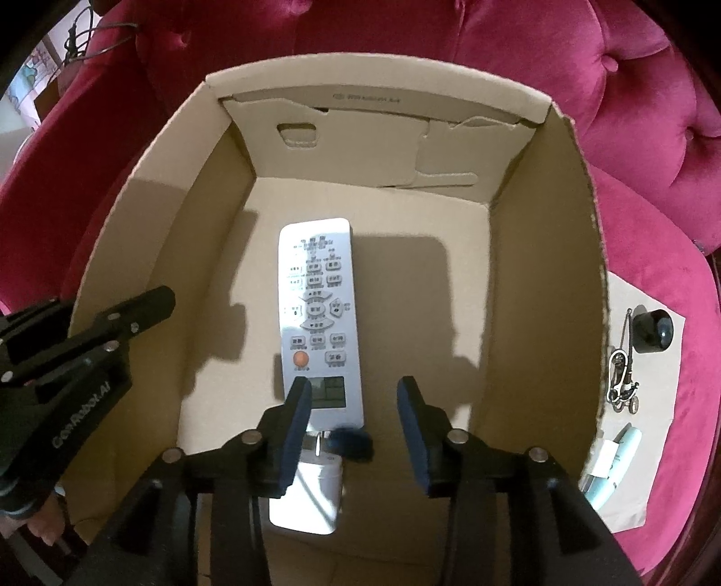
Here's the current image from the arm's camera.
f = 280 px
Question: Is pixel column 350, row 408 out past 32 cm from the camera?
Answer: Nope

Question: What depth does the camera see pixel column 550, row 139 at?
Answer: It's 10 cm away.

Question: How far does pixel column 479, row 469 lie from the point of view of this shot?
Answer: 6 cm from the camera.

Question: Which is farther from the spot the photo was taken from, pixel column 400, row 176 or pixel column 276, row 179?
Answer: Pixel column 276, row 179 is farther.

